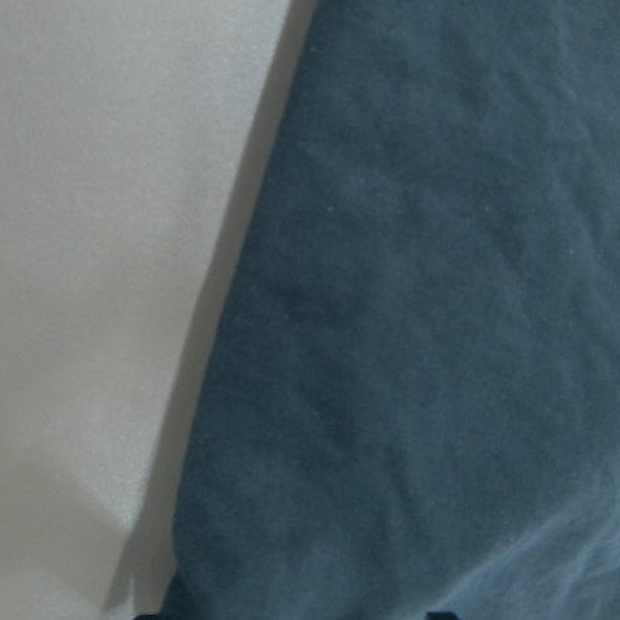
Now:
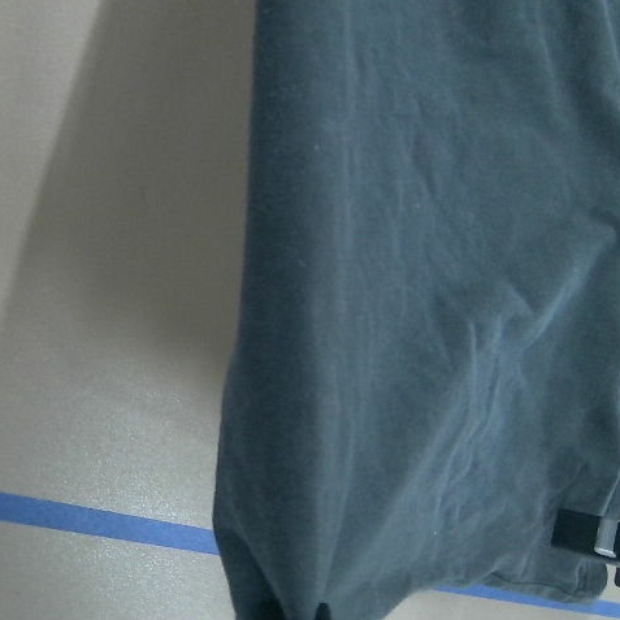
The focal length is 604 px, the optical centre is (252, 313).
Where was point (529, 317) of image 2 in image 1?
out of view
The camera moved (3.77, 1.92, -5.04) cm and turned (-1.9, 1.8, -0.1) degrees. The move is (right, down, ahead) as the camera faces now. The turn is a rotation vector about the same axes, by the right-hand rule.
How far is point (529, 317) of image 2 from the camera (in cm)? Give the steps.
Match in image 1: out of view, so can't triangulate
Depth by eye ≈ 27.5 cm
